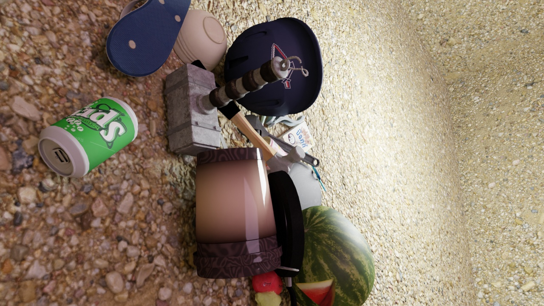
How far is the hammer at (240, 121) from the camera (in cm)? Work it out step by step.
Opposite edges: (274, 57), (274, 171)
Physical size across the line of sight ≈ 26.2 cm
Size in pixels = 171 - 57 = 114 px
Focal length ≈ 390 px
Depth = focal length · physical size / size in pixels = 390 · 26.2 / 114 = 89.6 cm
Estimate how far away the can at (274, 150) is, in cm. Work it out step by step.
Opposite edges: (255, 143), (285, 171)
Physical size across the line of sight ≈ 10.3 cm
Size in pixels = √((285 - 255)² + (171 - 143)²) = 41 px
Depth = focal length · physical size / size in pixels = 390 · 10.3 / 41 = 98.0 cm
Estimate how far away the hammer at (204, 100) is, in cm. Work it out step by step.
Opposite edges: (167, 75), (307, 75)
Physical size across the line of sight ≈ 26.4 cm
Size in pixels = 307 - 167 = 140 px
Depth = focal length · physical size / size in pixels = 390 · 26.4 / 140 = 73.5 cm
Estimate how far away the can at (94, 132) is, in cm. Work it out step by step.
Opposite edges: (46, 165), (130, 106)
Physical size across the line of sight ≈ 16.3 cm
Size in pixels = √((130 - 46)² + (165 - 106)²) = 103 px
Depth = focal length · physical size / size in pixels = 390 · 16.3 / 103 = 61.7 cm
